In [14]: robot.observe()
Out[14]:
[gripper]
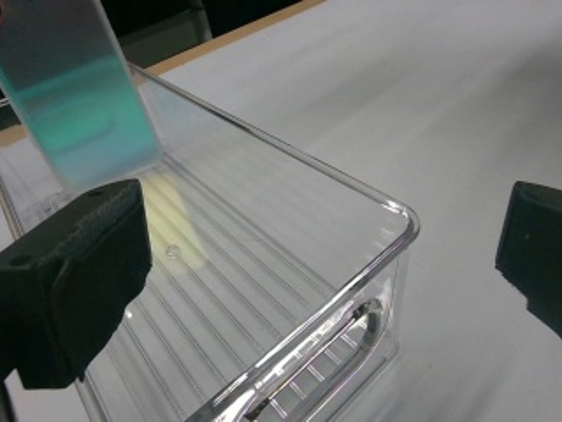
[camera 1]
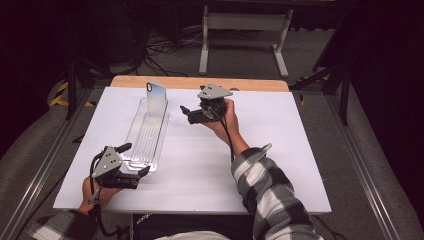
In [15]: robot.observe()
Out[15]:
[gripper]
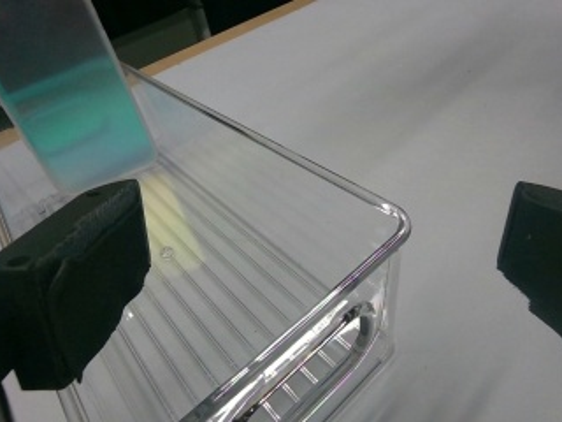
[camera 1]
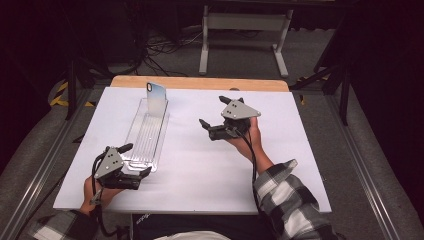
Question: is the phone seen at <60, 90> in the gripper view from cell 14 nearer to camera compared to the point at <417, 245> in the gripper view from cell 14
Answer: Nope.

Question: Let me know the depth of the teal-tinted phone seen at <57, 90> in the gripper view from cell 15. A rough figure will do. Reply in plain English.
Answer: It's roughly 0.24 metres from the lens.

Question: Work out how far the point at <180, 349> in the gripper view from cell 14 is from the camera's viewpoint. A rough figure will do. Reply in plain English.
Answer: It's roughly 0.18 metres from the lens.

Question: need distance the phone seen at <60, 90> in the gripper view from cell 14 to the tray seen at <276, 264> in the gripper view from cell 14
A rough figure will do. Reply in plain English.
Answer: It comes to 0.18 metres.

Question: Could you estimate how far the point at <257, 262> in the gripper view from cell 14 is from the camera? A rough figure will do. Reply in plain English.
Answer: It's 0.21 metres away.

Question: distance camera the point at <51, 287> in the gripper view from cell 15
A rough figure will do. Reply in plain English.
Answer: It's 0.07 metres away.

